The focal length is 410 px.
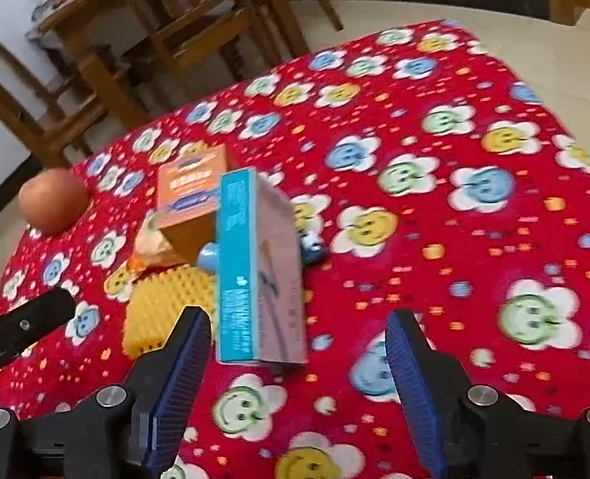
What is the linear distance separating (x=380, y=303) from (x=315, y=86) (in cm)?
24.1

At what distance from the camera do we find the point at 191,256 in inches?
9.19

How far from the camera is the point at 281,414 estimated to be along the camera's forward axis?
18.4cm

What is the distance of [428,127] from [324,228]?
106mm

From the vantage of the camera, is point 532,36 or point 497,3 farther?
point 497,3

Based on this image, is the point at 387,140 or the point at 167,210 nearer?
the point at 167,210

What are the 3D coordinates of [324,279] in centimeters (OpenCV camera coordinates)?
(1.6, 2.2, 22.4)

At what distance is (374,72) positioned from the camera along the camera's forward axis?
13.57 inches

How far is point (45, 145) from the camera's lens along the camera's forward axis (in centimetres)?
116.7

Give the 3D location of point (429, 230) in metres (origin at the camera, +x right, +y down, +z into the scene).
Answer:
(0.073, -0.004, 0.217)

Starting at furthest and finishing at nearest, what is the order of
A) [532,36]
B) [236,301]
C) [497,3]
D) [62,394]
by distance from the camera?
[497,3]
[532,36]
[62,394]
[236,301]

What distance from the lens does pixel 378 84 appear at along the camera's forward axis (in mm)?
329

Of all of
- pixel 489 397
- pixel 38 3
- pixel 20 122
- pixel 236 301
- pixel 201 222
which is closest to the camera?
pixel 489 397

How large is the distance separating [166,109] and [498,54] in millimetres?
1306

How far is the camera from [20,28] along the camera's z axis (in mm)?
1694

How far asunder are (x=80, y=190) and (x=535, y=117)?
1.380 ft

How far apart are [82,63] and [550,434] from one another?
1.305 meters

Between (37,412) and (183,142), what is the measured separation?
0.934ft

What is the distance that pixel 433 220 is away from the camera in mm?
219

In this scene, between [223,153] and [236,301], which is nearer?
[236,301]

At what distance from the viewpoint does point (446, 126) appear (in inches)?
10.39

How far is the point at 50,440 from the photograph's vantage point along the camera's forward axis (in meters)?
0.065

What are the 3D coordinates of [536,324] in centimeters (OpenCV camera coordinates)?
(10.9, 4.0, 16.1)
